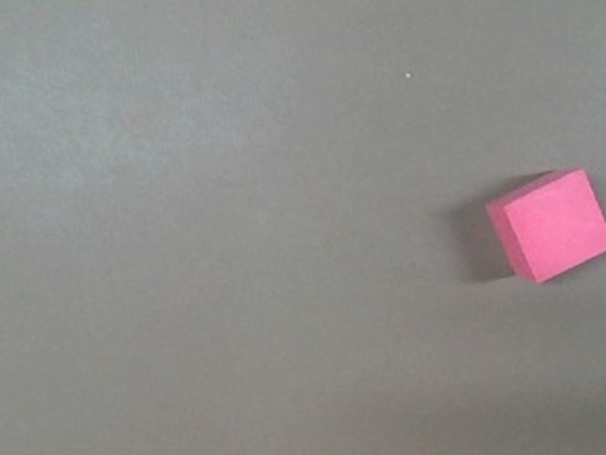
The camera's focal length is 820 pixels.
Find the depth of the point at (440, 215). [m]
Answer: 0.62 metres
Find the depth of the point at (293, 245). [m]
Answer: 0.62 metres
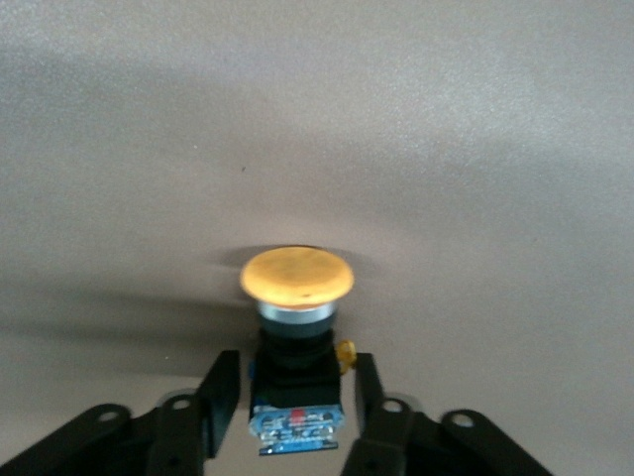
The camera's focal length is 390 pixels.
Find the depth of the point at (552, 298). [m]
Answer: 0.17 metres
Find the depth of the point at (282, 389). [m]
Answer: 0.13 metres
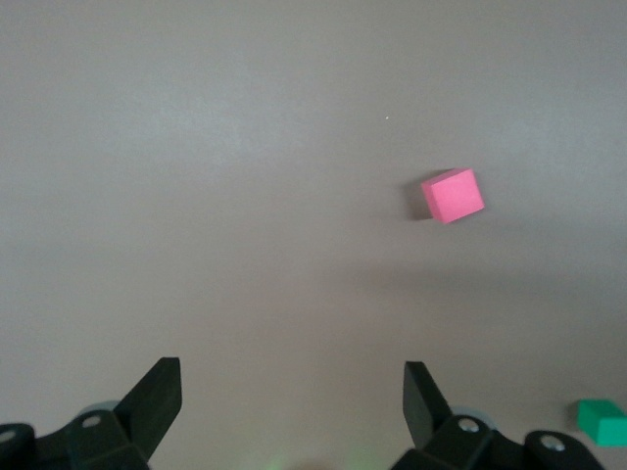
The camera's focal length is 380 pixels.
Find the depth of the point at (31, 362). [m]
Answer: 0.67 metres
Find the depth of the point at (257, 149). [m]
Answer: 0.58 metres
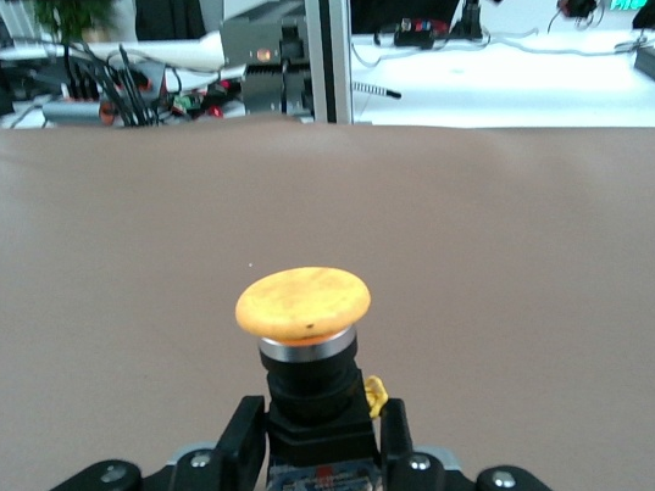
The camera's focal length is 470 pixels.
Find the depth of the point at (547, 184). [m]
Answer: 0.40 metres
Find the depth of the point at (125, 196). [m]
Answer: 0.44 metres
